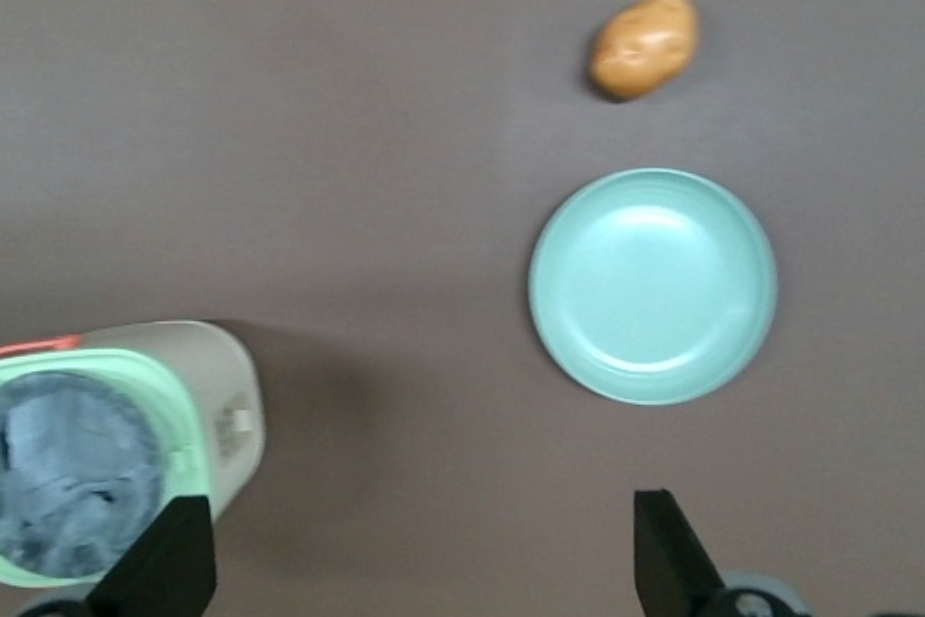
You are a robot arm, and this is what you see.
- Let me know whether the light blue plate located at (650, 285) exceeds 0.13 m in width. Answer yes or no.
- yes
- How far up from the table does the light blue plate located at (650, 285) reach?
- 0.018 m
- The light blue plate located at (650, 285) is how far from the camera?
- 0.607 m
